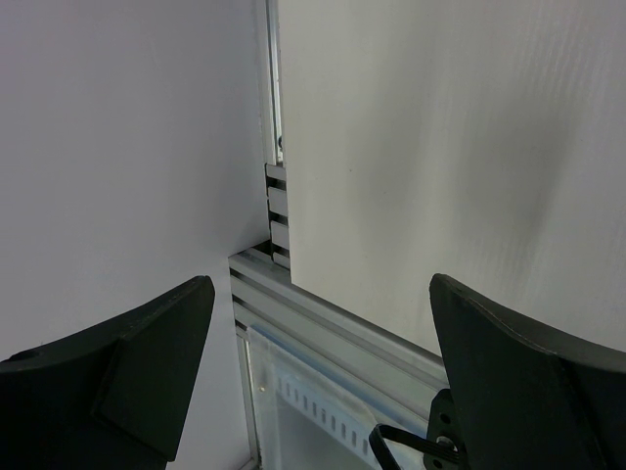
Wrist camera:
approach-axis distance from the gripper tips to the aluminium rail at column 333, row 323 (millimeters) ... 51
